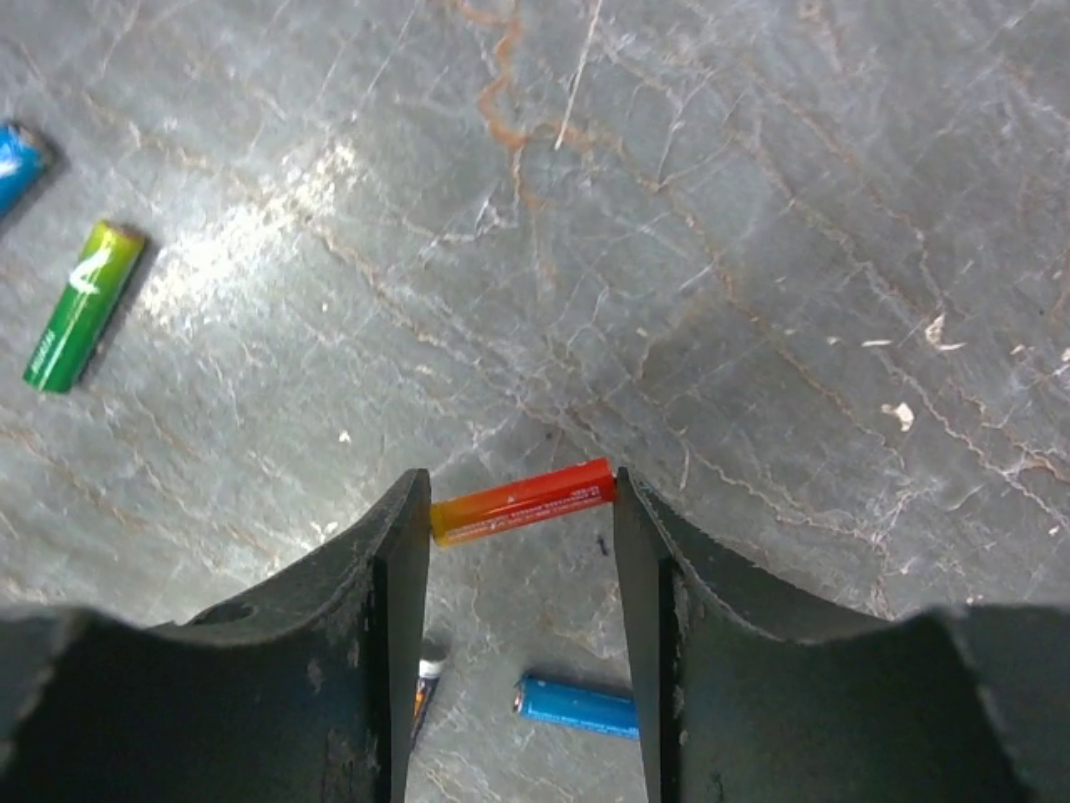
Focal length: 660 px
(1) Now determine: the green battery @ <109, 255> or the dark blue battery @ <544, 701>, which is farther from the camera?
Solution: My answer is the dark blue battery.
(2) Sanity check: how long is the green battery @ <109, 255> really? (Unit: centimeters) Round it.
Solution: I'd put the green battery @ <109, 255> at 4 cm.
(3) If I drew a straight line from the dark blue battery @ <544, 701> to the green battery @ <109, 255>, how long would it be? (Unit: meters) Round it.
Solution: 0.16 m or so.
